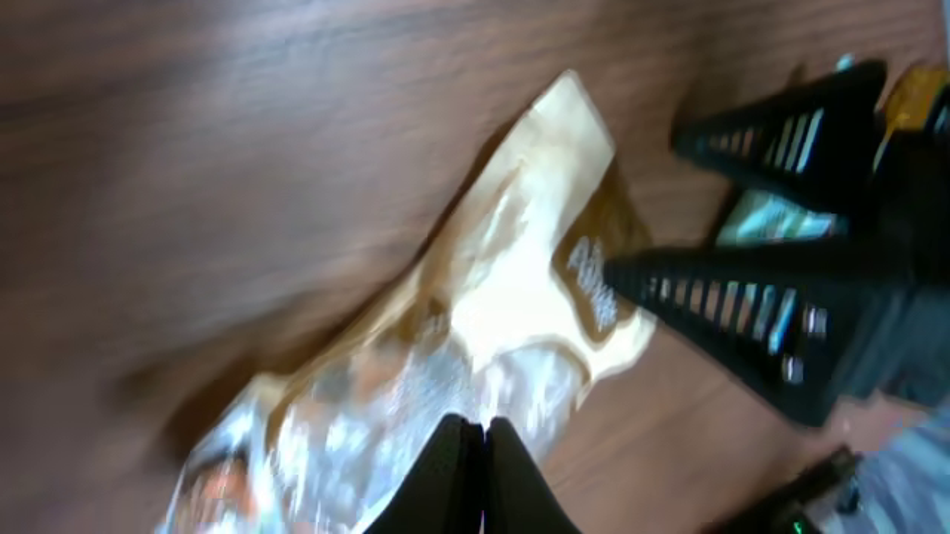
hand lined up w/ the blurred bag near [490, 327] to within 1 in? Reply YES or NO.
NO
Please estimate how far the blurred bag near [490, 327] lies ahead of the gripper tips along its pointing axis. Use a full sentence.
In the gripper's forward direction, the gap from the tips to the blurred bag near [490, 327] measures 111 mm.
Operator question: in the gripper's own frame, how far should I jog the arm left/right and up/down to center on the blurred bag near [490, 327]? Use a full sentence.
The alignment correction needed for the blurred bag near [490, 327] in gripper coordinates is 7 mm to the right and 46 mm down.
